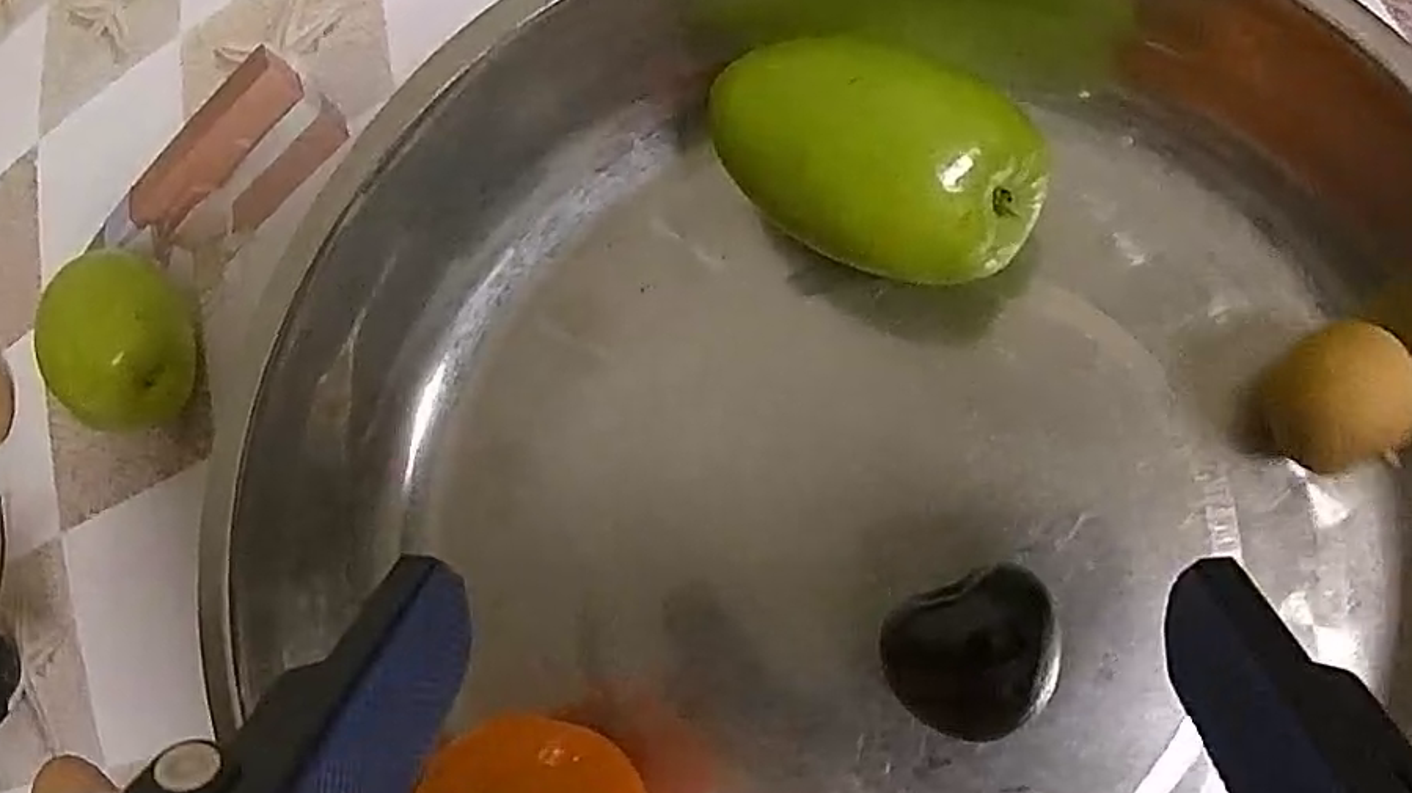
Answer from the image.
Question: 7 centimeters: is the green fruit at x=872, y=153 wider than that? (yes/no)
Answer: No.

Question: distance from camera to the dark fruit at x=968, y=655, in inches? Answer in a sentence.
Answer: The distance between the lens and the dark fruit at x=968, y=655 is 5 inches.

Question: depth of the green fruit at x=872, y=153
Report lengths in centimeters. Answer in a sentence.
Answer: The green fruit at x=872, y=153 has a depth from the camera of 14 centimeters.

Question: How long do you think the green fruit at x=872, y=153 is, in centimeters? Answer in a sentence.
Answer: The actual length of the green fruit at x=872, y=153 is close to 6 centimeters.

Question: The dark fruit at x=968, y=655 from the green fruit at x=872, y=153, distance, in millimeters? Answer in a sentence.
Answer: As the crow flies, the dark fruit at x=968, y=655 to the green fruit at x=872, y=153 is 75 millimeters.

